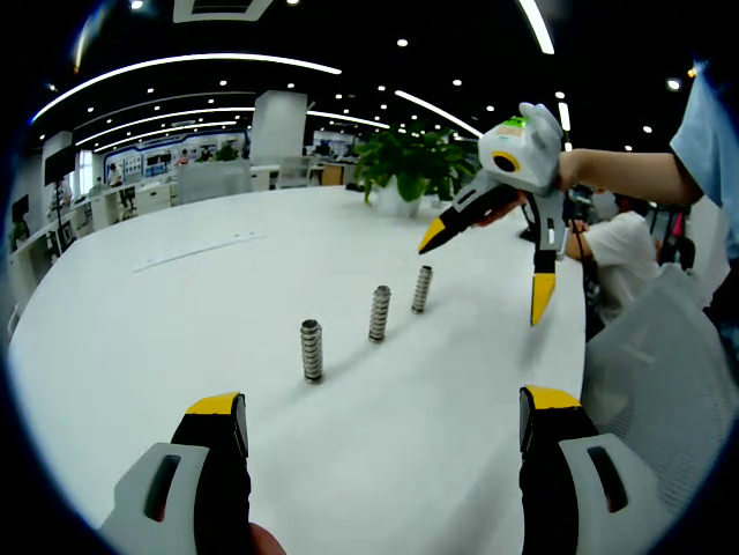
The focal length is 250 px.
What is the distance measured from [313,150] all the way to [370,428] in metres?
6.389

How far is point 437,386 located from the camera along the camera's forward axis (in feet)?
0.644

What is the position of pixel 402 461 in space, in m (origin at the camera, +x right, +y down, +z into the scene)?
(0.015, 0.121, 0.132)

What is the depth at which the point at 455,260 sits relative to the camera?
0.467 meters

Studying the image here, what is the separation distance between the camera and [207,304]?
0.806ft

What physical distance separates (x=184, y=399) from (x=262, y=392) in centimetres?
7.3

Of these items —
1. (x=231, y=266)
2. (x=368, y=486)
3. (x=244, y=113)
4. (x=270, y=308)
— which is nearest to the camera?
(x=368, y=486)

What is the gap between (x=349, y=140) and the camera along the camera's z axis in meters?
5.637

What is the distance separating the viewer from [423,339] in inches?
9.94

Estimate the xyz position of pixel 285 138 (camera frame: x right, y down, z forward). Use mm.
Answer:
(-2105, -3199, 4529)

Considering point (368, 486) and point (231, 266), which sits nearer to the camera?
point (368, 486)

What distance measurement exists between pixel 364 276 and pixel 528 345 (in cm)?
24.5

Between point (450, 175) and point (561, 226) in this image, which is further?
point (450, 175)

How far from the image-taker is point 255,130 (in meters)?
4.175

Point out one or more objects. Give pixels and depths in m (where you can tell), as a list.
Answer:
- seated person (612, 243)
- spring (311, 349): 0.167 m

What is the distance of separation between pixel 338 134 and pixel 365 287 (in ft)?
21.294

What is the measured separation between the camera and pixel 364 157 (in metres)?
0.715

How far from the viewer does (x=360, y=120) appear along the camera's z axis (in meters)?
5.455
